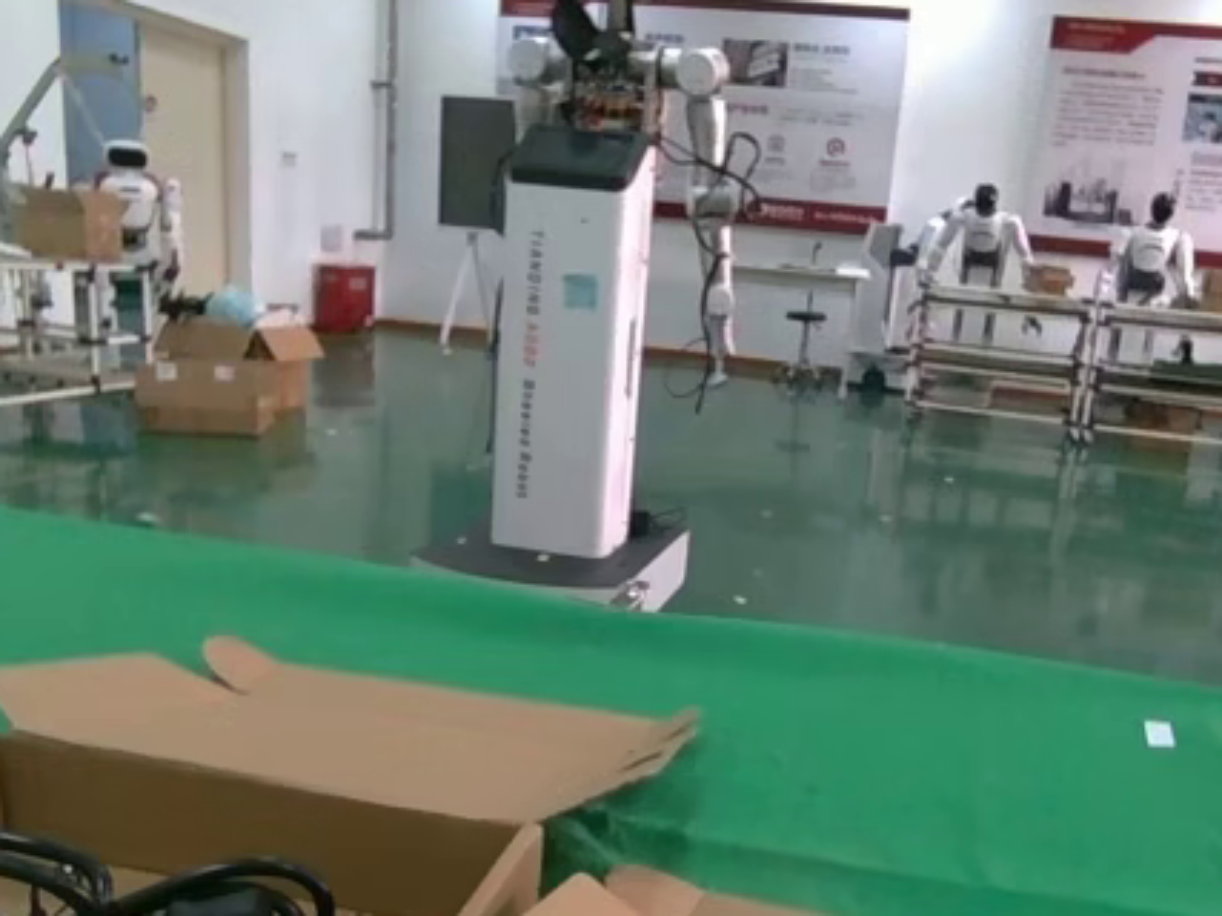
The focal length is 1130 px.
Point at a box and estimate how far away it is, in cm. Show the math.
Pixel: (216, 379)
Opposite edges: (139, 375), (308, 382)
Size in pixels = sqrt((308 - 139)**2 + (382 - 375)**2) = 169 px
True size ~ 71.8 cm
Distance from the camera = focal length * true size / size in pixels = 1130 * 71.8 / 169 = 480.1 cm
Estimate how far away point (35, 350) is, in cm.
505.7
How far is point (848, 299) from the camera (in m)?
6.62
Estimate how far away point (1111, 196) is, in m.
6.32
